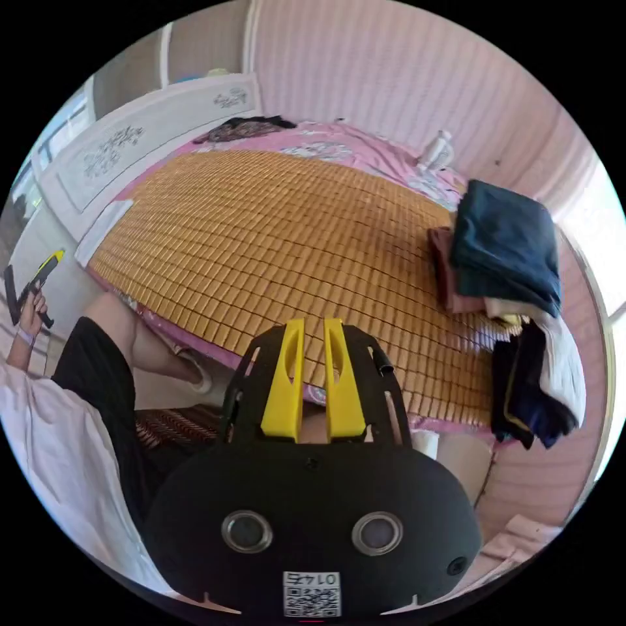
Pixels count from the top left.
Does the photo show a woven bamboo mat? Yes.
